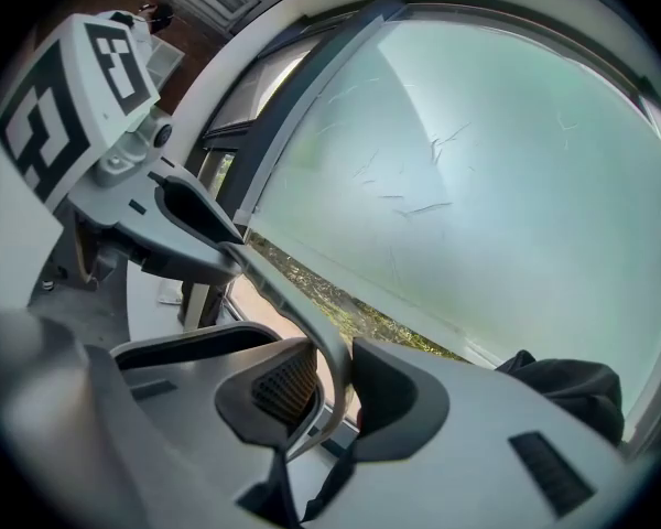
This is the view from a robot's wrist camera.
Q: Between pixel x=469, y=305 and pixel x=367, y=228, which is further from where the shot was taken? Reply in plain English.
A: Pixel x=367, y=228, it's more distant.
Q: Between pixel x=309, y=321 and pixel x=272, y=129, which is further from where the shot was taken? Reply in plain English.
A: Pixel x=272, y=129, it's more distant.
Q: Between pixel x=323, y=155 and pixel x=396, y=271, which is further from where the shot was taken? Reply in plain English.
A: Pixel x=323, y=155, it's more distant.
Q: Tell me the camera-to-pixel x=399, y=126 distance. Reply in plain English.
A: Roughly 0.320 meters from the viewpoint.
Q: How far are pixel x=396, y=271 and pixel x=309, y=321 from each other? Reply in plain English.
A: approx 0.260 meters
